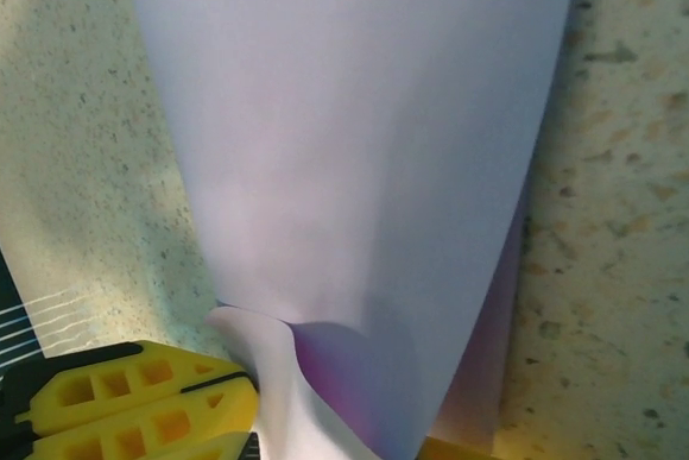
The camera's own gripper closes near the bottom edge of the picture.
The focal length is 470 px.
sideways and vertical correction to aim the gripper at the paper at (353, 128)? Roughly is fine.
Right: 1 cm, up: 6 cm
I need the approach-axis distance from the fingertips to the paper at (353, 128). Roughly is fine.
About 2 cm
